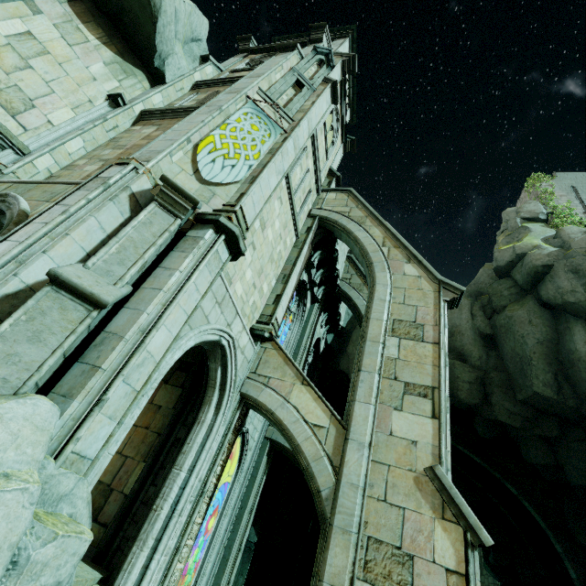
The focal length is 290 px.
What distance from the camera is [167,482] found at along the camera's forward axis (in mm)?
6414

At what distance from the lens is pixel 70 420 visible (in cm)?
367

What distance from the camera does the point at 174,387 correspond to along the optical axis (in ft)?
30.5

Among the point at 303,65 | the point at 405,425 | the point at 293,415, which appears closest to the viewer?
the point at 405,425

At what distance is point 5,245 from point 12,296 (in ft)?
2.79

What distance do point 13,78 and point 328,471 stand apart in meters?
12.8

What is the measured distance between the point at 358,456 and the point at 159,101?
43.7 feet

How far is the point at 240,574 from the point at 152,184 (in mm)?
11490

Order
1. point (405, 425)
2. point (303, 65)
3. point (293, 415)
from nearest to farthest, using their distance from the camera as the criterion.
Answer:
point (405, 425), point (293, 415), point (303, 65)

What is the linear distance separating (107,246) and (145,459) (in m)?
6.28

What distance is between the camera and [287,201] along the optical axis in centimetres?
1084

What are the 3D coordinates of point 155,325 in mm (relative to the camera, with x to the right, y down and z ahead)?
(-2183, 515, 4641)

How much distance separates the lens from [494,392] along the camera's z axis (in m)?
15.7

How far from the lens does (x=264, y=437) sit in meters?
11.3

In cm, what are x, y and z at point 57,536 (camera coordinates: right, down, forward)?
(-235, 242, 292)

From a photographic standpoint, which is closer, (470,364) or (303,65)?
(303,65)

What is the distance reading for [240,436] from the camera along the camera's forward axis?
32.5 feet

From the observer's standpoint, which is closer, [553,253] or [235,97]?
[235,97]

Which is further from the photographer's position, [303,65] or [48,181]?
[303,65]

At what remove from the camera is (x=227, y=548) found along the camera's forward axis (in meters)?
9.22

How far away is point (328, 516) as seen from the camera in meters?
5.98

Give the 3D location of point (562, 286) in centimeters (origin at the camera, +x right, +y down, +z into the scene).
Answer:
(1309, -33, 1422)

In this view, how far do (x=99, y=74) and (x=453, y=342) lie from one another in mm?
21757
